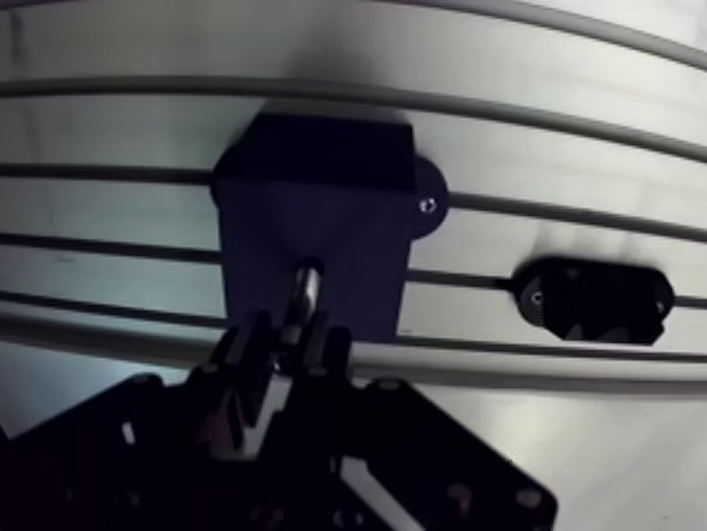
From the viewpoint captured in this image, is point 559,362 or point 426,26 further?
point 559,362

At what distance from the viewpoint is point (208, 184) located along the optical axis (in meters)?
0.274

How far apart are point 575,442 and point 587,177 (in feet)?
0.722

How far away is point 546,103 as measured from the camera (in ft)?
0.774

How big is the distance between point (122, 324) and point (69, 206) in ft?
0.296

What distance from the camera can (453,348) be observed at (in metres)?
0.335

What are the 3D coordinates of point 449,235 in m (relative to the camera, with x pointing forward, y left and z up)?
(0.284, -0.051, 0.016)

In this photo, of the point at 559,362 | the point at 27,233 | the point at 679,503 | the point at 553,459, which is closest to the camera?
the point at 27,233

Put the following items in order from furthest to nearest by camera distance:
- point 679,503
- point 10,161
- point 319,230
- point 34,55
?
point 679,503 > point 10,161 > point 34,55 > point 319,230

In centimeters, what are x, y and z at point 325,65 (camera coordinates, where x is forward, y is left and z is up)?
(23.3, 1.3, 9.0)

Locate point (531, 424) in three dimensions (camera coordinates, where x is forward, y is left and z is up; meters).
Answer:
(0.359, -0.126, -0.113)

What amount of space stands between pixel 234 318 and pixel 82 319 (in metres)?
0.172

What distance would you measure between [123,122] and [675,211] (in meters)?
0.301

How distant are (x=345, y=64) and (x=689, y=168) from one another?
0.189m

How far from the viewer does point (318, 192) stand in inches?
7.64

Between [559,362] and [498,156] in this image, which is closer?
[498,156]

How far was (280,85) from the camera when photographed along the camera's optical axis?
245 mm

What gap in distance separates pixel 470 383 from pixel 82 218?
263mm

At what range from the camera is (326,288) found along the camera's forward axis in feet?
0.717

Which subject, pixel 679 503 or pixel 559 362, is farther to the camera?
pixel 679 503

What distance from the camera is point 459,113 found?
24.6 cm

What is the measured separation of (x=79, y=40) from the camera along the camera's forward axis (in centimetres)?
22.6

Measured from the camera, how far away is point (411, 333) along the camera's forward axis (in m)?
0.326
